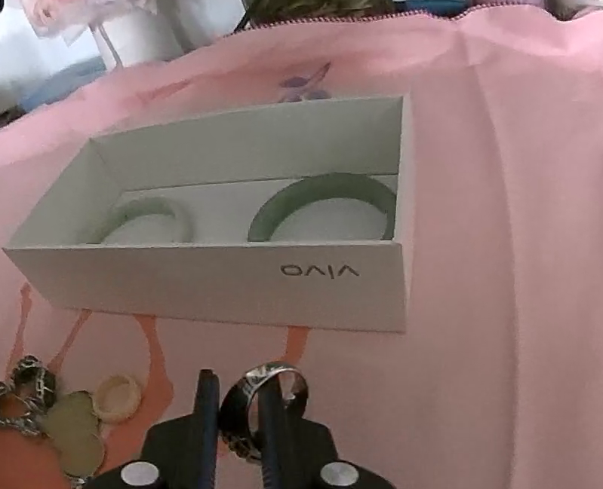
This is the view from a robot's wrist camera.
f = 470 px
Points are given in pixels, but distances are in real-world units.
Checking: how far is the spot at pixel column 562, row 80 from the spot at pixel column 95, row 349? 0.318 metres
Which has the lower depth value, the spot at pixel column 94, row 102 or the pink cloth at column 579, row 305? the pink cloth at column 579, row 305
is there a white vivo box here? yep
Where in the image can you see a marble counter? marble counter not found
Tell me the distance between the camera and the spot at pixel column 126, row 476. 0.070 metres
